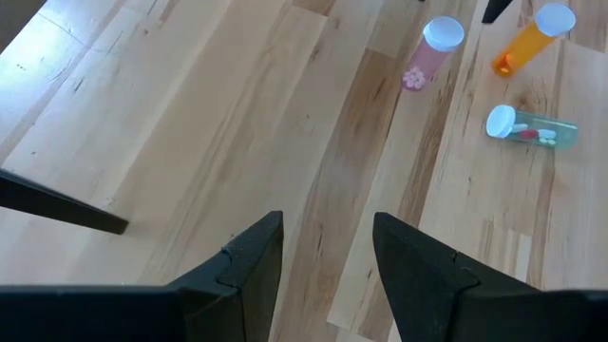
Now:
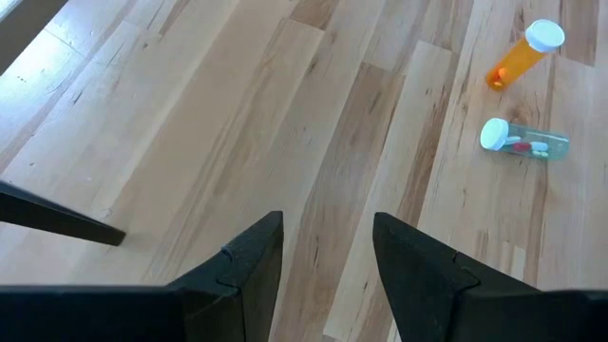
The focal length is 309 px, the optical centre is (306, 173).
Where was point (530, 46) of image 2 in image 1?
[539, 30]
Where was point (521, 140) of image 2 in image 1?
[528, 127]
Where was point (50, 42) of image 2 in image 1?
[49, 29]
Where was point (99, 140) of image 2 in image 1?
[100, 128]
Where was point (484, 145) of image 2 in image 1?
[490, 133]
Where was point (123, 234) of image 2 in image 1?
[126, 222]
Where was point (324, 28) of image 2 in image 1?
[327, 13]
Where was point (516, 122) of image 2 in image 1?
[523, 109]
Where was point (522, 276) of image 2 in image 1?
[527, 265]
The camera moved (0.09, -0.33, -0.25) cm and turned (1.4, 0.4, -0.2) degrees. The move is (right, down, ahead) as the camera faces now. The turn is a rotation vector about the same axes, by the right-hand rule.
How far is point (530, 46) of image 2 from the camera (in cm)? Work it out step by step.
Match in image 1: (539, 30)
Lens distortion: small
Corrected for the turn = (539, 30) rotated by (-1.4, -0.4, 0.2) degrees = (534, 41)
Parallax in y = 41 - 46 = -5 px, too small to triangulate
Depth by eye ≈ 23.9 cm
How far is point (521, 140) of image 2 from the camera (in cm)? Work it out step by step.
Match in image 1: (528, 127)
Lens distortion: small
Corrected for the turn = (528, 127) rotated by (-1.4, -0.4, 0.2) degrees = (524, 136)
Parallax in y = 136 - 140 = -4 px, too small to triangulate
Depth by eye ≈ 25.6 cm
